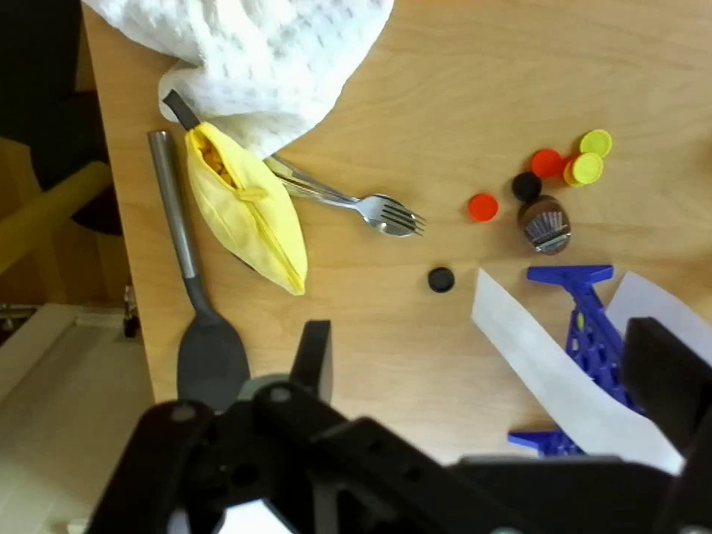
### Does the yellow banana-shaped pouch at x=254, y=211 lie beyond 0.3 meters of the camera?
Yes

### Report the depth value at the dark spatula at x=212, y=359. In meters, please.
Its depth is about 0.688 meters.

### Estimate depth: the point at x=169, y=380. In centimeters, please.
About 73.4 centimeters from the camera.

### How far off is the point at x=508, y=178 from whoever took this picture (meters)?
Approximately 0.598 meters.

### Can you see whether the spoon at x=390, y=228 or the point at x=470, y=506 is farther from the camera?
That would be the spoon at x=390, y=228.

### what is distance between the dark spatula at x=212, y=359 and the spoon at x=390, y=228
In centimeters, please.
About 28.2 centimeters, straight-line.

